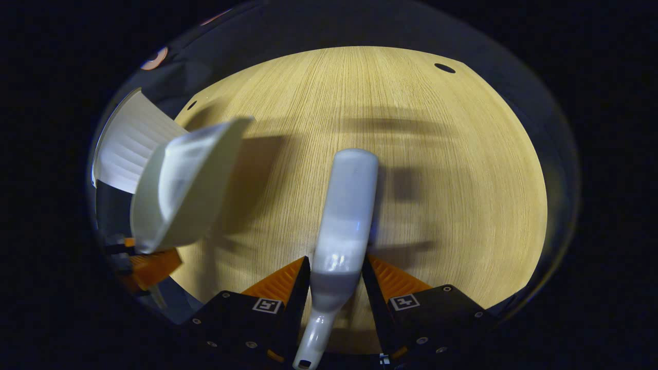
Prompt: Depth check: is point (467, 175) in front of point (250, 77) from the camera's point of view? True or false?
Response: True

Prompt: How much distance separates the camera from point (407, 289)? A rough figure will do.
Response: 7 centimetres

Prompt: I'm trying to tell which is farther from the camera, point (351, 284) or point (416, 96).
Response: Point (416, 96)

